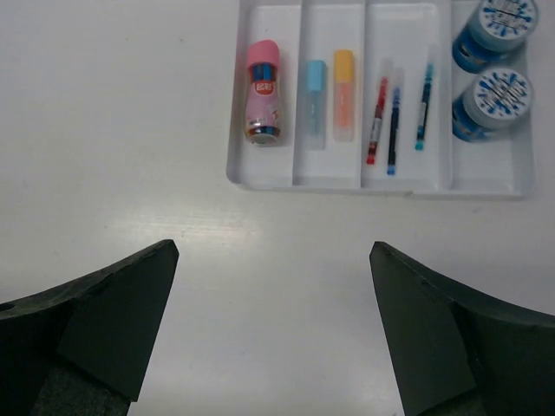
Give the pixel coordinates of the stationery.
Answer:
(342, 87)

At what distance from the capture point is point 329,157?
1.398 ft

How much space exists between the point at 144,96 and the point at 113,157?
92 mm

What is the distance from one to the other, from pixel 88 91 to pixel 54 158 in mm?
103

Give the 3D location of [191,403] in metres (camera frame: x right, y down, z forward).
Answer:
(-0.115, 0.242, 0.413)

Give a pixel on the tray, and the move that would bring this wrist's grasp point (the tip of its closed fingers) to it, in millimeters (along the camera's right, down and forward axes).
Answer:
(347, 183), offset (83, -47, 272)

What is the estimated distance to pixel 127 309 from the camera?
106 millimetres

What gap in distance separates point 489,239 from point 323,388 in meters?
0.268

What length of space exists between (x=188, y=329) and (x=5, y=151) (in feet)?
1.168

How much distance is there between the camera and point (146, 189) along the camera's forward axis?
445mm

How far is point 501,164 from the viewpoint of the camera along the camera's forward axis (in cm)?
40.8

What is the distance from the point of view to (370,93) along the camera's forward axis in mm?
429

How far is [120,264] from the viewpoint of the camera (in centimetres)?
11.4

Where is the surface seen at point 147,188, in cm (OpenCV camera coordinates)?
(-18.0, -2.2, 44.6)

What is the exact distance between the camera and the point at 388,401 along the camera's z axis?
0.396 meters

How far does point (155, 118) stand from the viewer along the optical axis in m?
0.455

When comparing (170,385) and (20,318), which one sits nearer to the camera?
(20,318)

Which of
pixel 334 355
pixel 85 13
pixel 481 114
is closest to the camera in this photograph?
pixel 481 114

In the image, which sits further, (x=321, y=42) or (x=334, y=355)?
(x=321, y=42)
